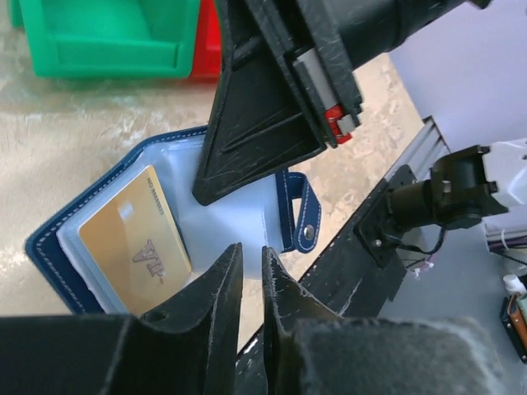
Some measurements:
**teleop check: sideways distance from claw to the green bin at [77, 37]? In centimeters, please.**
Left: 12.4 cm.

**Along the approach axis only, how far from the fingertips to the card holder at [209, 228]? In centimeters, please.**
3.8 cm.

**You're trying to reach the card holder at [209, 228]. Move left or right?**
Left.

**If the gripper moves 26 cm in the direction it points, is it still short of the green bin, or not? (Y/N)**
N.

